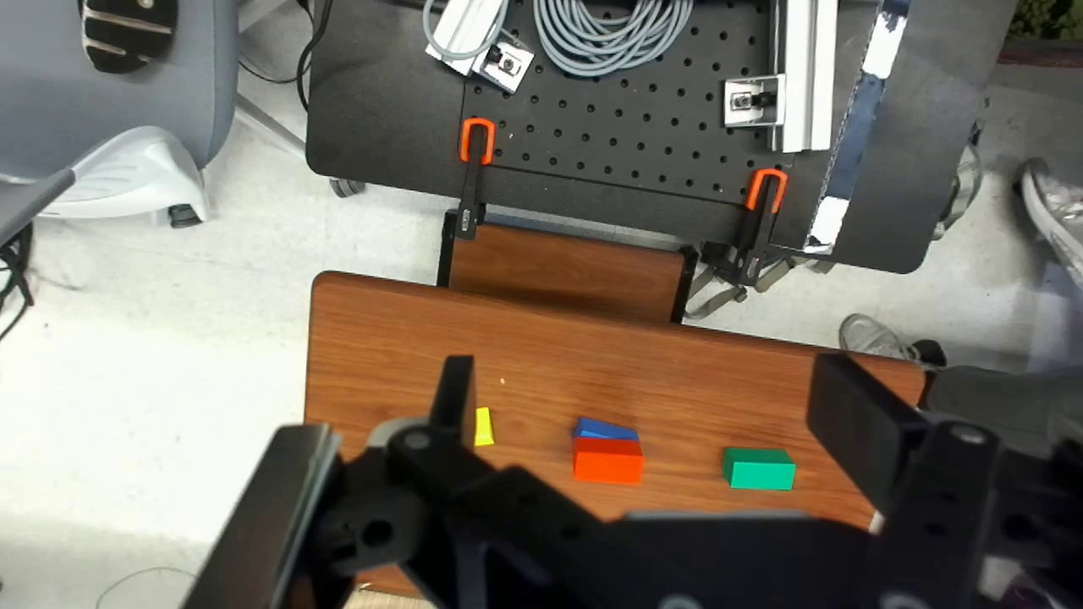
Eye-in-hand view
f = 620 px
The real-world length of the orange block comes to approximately 6.5 cm.
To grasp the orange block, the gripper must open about 4.0 cm.
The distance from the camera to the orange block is 58.5 cm.
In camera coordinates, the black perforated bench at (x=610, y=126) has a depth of 55.6 cm.
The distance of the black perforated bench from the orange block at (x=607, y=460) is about 30.8 cm.
